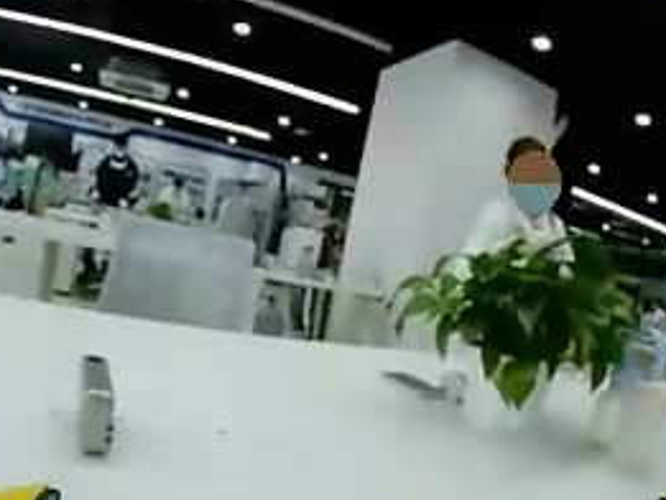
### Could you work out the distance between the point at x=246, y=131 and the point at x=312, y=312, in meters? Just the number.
2.2

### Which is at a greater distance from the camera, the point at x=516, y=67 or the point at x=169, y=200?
point at x=169, y=200

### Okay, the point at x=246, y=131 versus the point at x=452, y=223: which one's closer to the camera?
point at x=452, y=223

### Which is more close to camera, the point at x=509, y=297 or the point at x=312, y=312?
point at x=509, y=297

